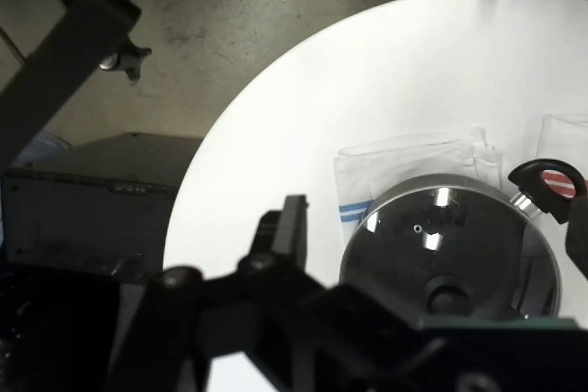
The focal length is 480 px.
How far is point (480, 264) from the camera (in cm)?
55.1
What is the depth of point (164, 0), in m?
1.61
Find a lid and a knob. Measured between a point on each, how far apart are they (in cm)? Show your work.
Lid: pixel (462, 225), depth ≈ 54.1 cm
Knob: pixel (449, 299), depth ≈ 50.3 cm
Difference in the image plane ≈ 7.6 cm
Depth difference = 54.1 − 50.3 = 3.8 cm
Total distance = √(difference in the image plane² + depth difference²) = √(7.6² + 3.8²) = 8.5 cm
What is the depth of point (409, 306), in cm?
58.4
